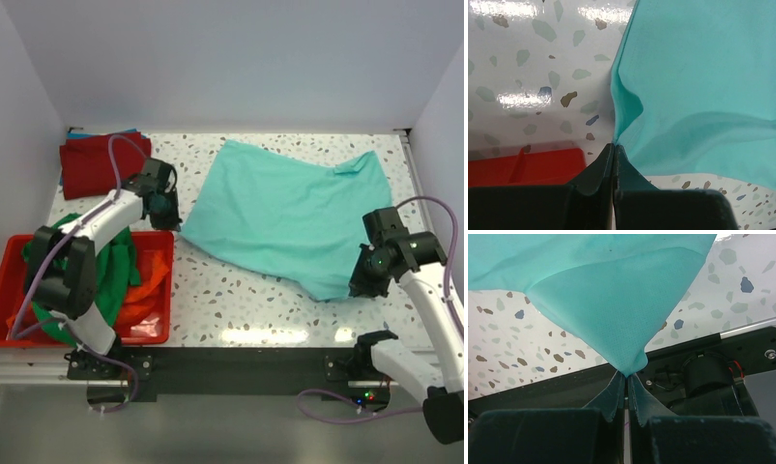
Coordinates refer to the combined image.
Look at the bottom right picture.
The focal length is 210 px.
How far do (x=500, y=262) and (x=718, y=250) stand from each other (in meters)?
0.243

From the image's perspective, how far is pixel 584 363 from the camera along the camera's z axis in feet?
1.117

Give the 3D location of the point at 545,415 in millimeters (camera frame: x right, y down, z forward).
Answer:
(-12, 11, 34)

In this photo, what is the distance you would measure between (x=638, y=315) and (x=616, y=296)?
0.025 meters

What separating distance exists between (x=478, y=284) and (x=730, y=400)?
0.326m

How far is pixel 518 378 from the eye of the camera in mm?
389

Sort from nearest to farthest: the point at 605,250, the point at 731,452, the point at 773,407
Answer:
the point at 731,452
the point at 605,250
the point at 773,407

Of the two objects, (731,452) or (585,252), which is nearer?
(731,452)

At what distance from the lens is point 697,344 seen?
28.7cm

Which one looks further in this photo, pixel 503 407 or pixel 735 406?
pixel 503 407

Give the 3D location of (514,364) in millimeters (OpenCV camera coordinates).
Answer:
(-189, 29, 367)

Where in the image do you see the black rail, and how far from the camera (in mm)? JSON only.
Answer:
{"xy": [729, 345], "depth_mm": 274}

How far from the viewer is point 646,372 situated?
1.056 feet

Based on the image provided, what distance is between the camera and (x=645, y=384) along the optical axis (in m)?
0.333

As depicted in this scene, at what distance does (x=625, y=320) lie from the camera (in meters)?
0.155

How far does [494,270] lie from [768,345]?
35.9 centimetres

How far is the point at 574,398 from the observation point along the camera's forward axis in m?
0.397

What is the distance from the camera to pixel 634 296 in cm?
16.4
